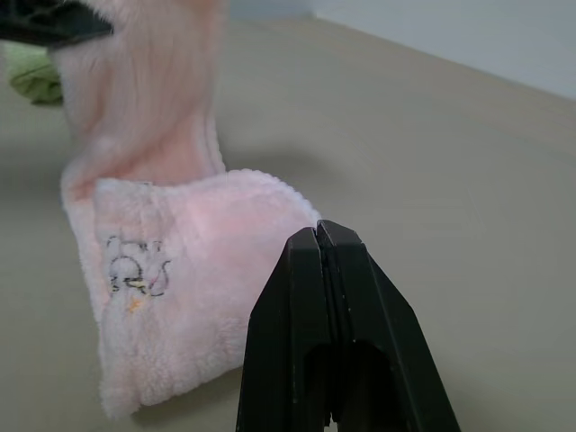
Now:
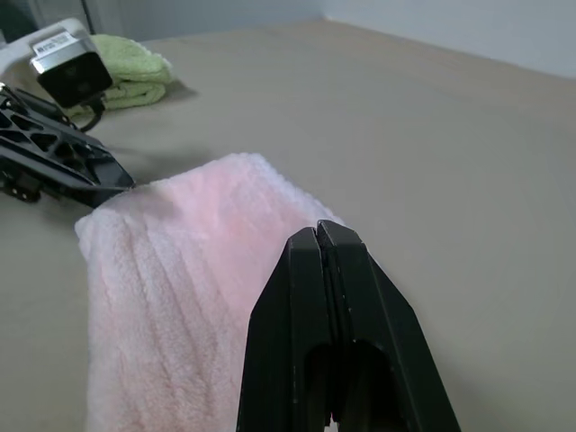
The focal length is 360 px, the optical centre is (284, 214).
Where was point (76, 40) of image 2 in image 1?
moved
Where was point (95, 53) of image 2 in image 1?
moved
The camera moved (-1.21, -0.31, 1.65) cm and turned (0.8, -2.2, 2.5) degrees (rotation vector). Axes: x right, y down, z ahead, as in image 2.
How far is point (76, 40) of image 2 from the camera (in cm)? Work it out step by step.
In image 1: it moved, so can't triangulate
Estimated depth ≈ 21.0 cm
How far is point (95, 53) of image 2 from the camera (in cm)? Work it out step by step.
In image 1: it moved, so can't triangulate
Estimated depth ≈ 21.3 cm
